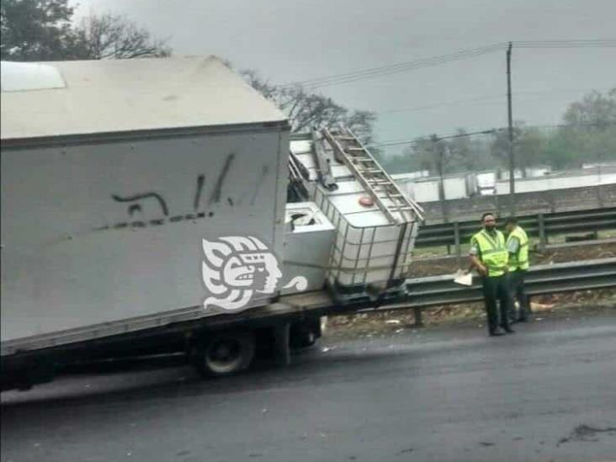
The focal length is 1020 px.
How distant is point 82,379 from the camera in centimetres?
923

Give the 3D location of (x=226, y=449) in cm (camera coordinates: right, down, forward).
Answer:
(-57, 154, 716)

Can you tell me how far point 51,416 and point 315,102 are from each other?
5.55m

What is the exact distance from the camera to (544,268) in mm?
13688

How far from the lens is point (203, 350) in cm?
1007

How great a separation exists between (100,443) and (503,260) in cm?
663

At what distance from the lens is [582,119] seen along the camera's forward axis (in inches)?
738

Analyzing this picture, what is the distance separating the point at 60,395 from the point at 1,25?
3.83 m

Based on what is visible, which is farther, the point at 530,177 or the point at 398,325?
the point at 530,177

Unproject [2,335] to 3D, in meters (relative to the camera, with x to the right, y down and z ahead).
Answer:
(-1.96, 0.67, 6.56)

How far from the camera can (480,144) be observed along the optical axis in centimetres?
1811

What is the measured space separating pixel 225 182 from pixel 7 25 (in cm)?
226

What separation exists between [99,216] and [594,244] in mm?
12715

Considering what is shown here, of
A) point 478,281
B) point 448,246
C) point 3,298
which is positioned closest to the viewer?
point 3,298

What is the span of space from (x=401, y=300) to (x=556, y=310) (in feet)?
9.73

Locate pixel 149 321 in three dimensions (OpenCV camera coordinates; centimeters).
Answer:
(-126, 72, 809)

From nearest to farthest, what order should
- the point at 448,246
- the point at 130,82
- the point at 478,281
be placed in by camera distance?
the point at 130,82 < the point at 478,281 < the point at 448,246

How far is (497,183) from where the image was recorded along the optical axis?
19688 millimetres

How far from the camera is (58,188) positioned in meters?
6.54

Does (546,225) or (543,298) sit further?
(546,225)

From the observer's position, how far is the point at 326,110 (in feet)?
40.8

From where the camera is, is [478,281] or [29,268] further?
[478,281]

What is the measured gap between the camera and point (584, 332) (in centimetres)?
1161
